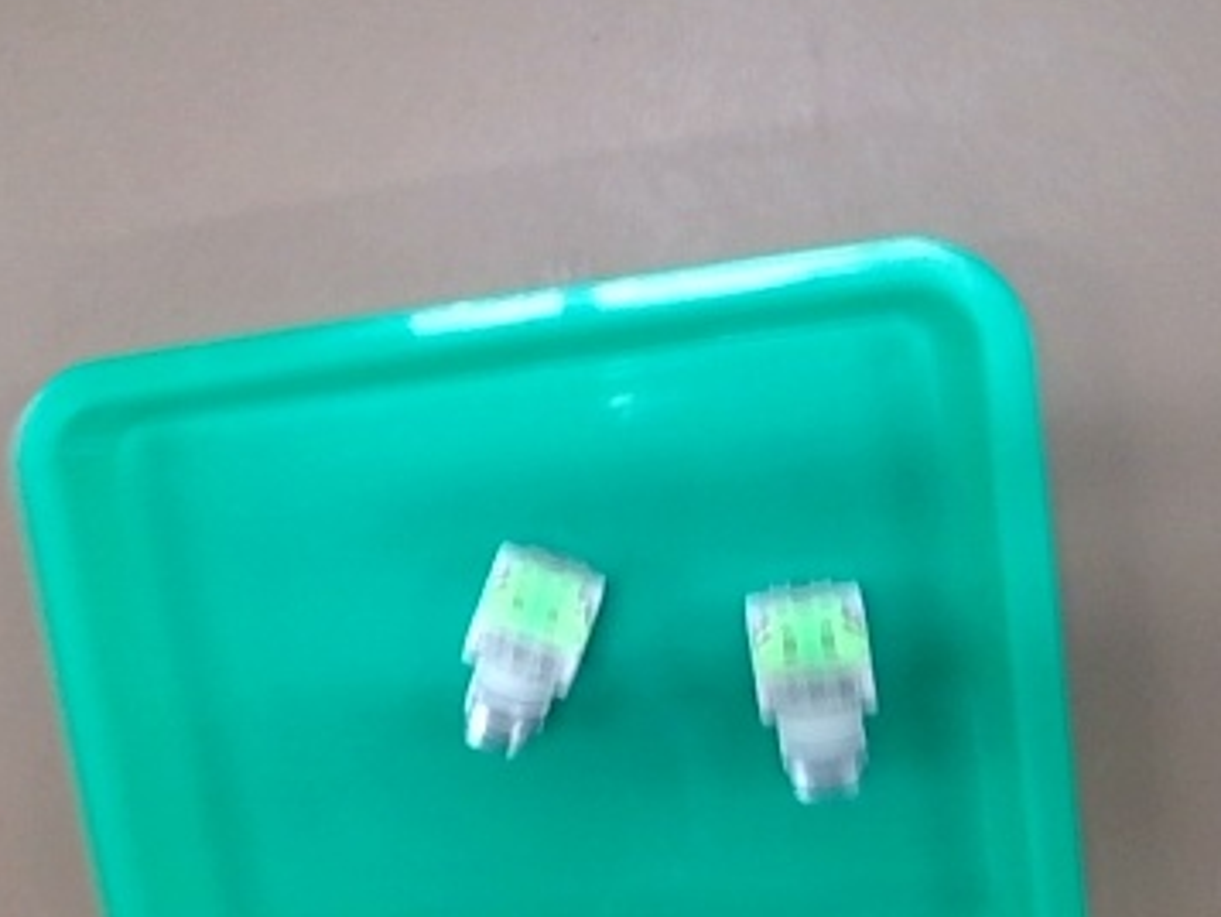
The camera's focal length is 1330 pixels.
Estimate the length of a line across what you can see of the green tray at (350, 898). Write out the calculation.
Actual span ≈ 32.9 cm
Edges: (69, 736), (1059, 633)
Span in the image = √((1059 - 69)² + (736 - 633)²) = 995 px
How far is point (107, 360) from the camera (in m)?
0.45
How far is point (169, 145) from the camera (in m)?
0.45
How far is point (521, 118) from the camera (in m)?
0.43
